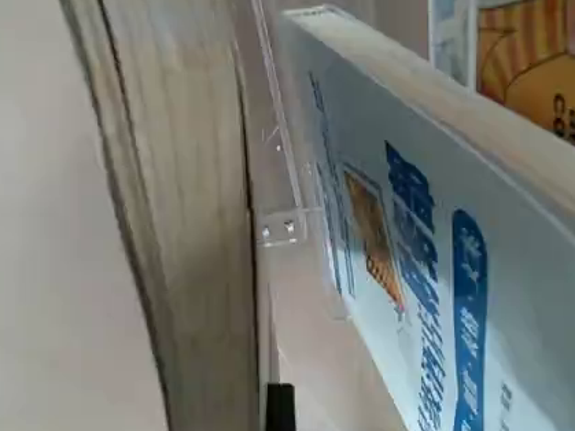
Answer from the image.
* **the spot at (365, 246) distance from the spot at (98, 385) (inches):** 15.7
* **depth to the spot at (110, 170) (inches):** 3.5
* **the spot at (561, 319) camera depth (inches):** 4.0
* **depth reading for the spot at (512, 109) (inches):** 5.4
